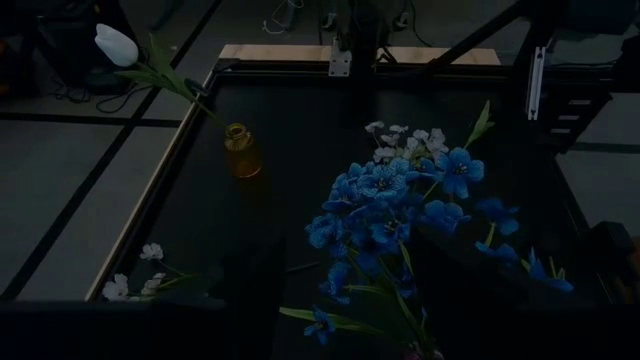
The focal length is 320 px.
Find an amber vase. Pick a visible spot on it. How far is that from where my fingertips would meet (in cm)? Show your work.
Where the fingertips would meet: pixel (352, 239), depth ~ 11.0 cm
Amber vase: pixel (243, 156), depth ~ 58.0 cm
Forward = object depth - fingertip depth = 58.0 - 11.0 = 47.0 cm
Right of the fingertips ~ -15.1 cm
Down from the fingertips ~ -6.7 cm
Straight-line distance = sqrt(forward**2 + right**2 + down**2) = sqrt(47.0**2 + (-15.1)**2 + (-6.7)**2) = 49.8 cm
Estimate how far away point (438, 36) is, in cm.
245.5
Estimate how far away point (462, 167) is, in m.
0.244
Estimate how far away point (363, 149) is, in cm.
65.5
